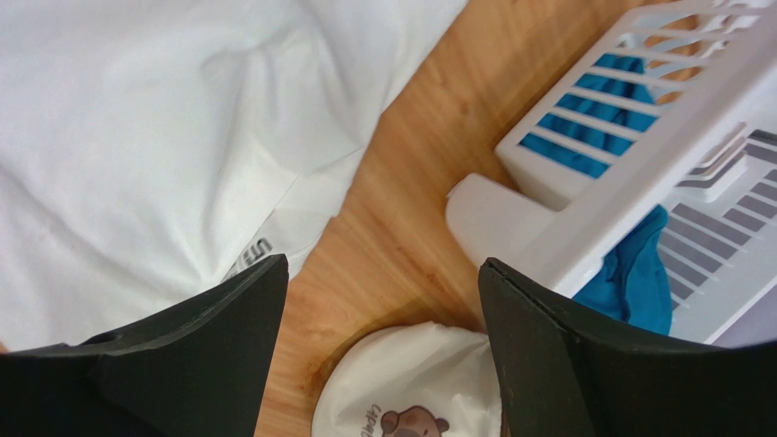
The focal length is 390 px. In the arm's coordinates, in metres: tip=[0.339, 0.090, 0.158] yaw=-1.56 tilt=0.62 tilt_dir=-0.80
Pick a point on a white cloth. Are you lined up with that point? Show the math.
White cloth: pixel (192, 108)
Spot straight below the gripper: (286, 157)
Error right in the image ≈ -0.051 m
Error up in the image ≈ 0.039 m
Image right, in the arm's axes = (cos(yaw), sin(yaw)) = (cos(-1.56), sin(-1.56)) = (0.011, -1.000)
Image up, in the arm's axes = (-sin(yaw), cos(yaw)) = (1.000, 0.011)
Move = error right × image right + error up × image up = -0.051 × (0.011, -1.000) + 0.039 × (1.000, 0.011) = (0.038, 0.051) m
Goal = tip + move = (0.339, 0.090) + (0.038, 0.051) = (0.377, 0.141) m
Length of the move = √(0.038² + 0.051²) = 0.064 m
Lined up (within 0.02 m)? 0.064 ≥ 0.02, so no
